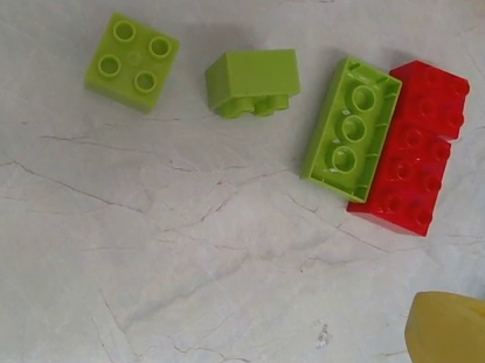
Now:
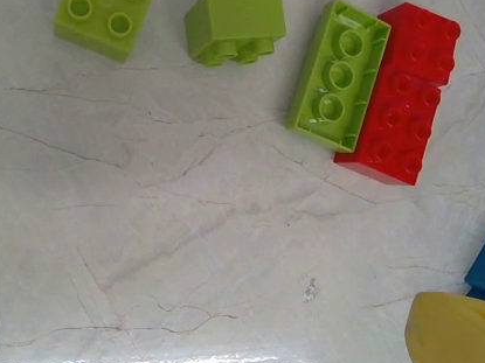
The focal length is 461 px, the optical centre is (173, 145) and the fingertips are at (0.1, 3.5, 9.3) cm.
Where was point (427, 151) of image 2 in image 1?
[438, 203]
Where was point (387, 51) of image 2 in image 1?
[398, 107]
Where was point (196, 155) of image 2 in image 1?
[214, 202]
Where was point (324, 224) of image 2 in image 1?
[337, 271]
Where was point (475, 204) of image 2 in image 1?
out of view
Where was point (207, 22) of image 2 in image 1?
[226, 81]
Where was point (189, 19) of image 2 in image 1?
[210, 74]
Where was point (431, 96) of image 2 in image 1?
[441, 150]
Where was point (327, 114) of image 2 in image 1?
[340, 166]
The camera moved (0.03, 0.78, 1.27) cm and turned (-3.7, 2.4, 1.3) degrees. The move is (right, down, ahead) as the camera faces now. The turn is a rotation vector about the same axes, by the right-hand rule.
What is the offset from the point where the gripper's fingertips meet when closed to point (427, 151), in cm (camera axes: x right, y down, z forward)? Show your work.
Match in image 1: (438, 203)
Lens distortion: too large to triangulate
Depth ≈ 23.1 cm
Right of the camera ≈ 12.9 cm
Down from the camera ≈ 0.3 cm
From the fingertips = (right, down, depth) − fingertips = (12.9, 0.3, 23.1) − (0.1, 3.5, 9.3) = (12.8, -3.2, 13.8) cm
Between the fingers? no
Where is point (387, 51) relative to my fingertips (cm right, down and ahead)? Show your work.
Match in image 1: (398, 107)
Lens distortion: small
Corrected for the turn = (398, 107) rotated by (3.7, -2.4, -1.3) degrees = (375, 73)
Parallax in y = 73 − 51 = 22 px
Pixels from centre = 73 − 145 = -72 px
Depth = (focal length × move down − pixels from centre × move ahead) / parallax = (461 × 0.78 − (-72) × 1.27) / 22 = (359.58 − (-91.44)) / 22 = 451.02 / 22 = 20.5 cm
Right of the camera = (x − centre x) × depth / focal length = (387 − 173) × 20.5 / 461 = 9.5 cm
Down from the camera = (y − centre y) × depth / focal length = (51 − 145) × 20.5 / 461 = -4.2 cm
From the fingertips = (right, down, depth) − fingertips = (9.5, -4.2, 20.5) − (0.1, 3.5, 9.3) = (9.4, -7.7, 11.2) cm
Between the fingers? no
